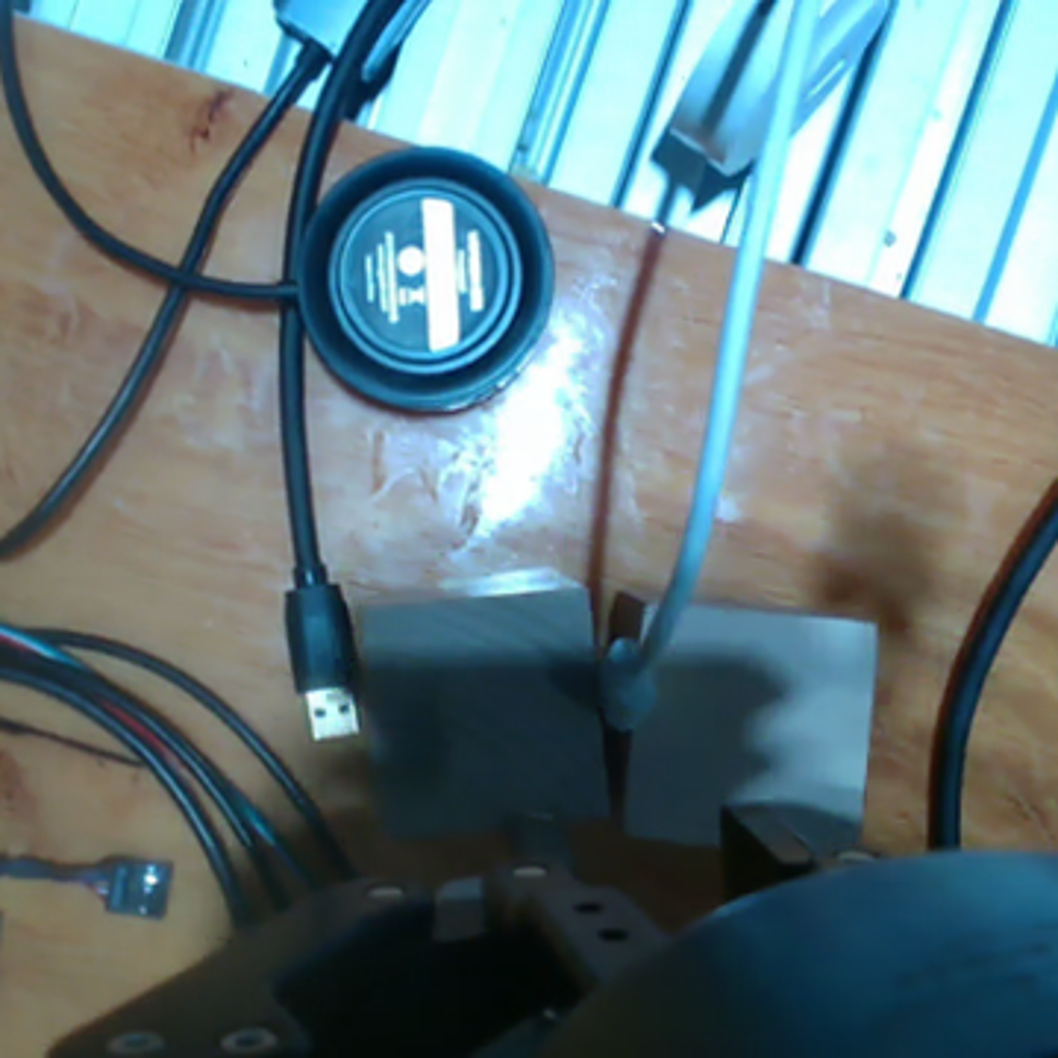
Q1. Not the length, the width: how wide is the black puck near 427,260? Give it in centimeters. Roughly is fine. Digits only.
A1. 6

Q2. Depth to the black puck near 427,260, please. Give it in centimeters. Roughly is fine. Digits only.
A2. 30

